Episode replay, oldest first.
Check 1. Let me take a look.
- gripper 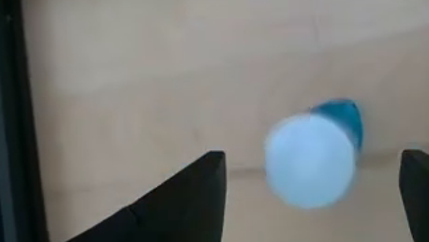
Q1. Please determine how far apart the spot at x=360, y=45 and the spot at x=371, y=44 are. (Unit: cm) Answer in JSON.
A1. {"value_cm": 0.5}

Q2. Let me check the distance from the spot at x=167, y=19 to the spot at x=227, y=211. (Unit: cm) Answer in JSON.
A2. {"value_cm": 8.9}

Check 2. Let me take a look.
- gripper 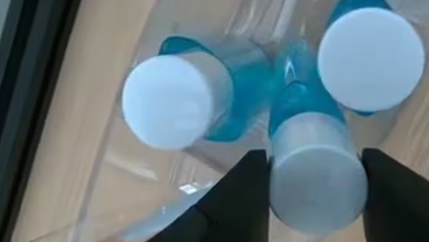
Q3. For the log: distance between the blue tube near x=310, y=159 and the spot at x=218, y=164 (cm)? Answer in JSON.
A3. {"value_cm": 11.0}

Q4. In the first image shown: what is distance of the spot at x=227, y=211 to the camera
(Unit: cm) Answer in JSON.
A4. {"value_cm": 19.6}

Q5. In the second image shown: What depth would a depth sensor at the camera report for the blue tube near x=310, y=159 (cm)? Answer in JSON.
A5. {"value_cm": 9.1}

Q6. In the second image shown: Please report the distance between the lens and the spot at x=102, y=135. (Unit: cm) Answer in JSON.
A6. {"value_cm": 21.2}

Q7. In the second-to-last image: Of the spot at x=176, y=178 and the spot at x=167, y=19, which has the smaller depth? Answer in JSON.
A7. {"value": "spot at x=176, y=178"}

